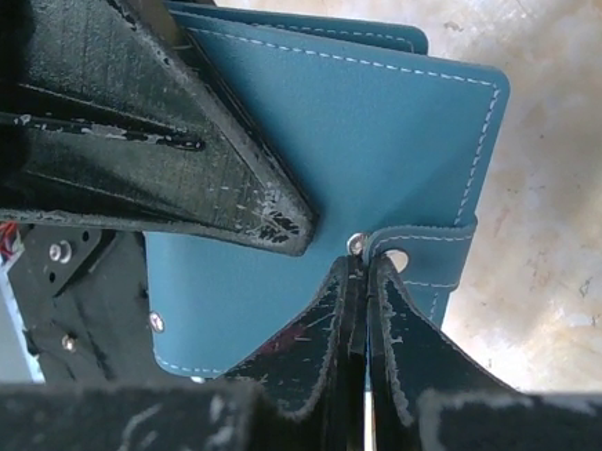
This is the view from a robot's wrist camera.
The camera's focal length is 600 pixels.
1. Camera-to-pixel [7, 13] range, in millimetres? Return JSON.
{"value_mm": 125}
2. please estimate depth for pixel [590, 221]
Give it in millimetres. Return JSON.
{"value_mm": 199}
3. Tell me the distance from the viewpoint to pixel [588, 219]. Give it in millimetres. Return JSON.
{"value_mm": 199}
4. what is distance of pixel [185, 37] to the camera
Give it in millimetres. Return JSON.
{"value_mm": 130}
